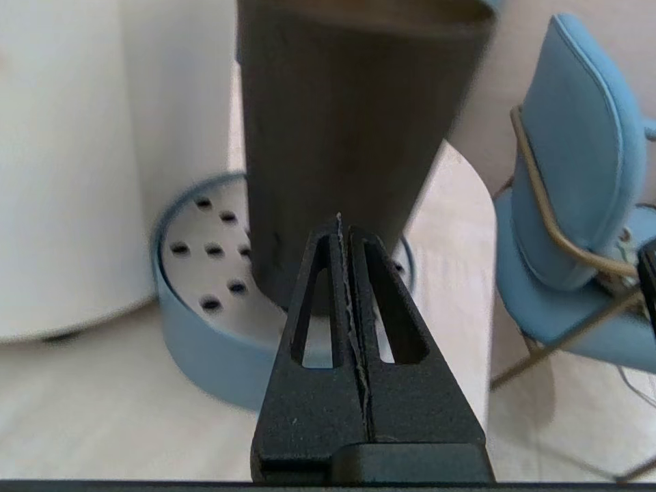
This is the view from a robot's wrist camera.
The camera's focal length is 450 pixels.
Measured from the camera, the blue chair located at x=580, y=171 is 66 centimeters away.
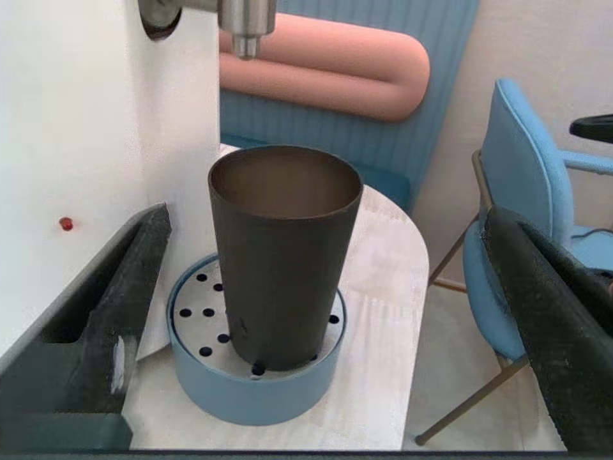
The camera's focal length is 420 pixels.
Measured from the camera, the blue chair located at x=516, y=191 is 75 centimeters away.
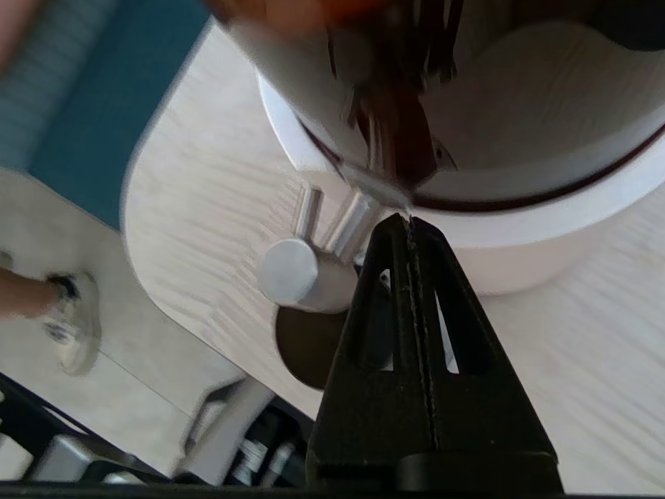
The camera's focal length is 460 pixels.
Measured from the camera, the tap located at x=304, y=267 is 17 centimeters away.
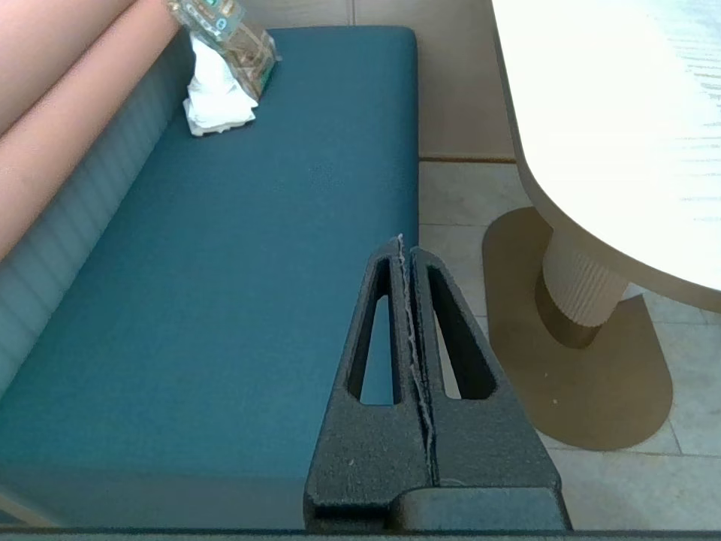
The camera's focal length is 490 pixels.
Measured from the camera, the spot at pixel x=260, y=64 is 109 centimeters away.
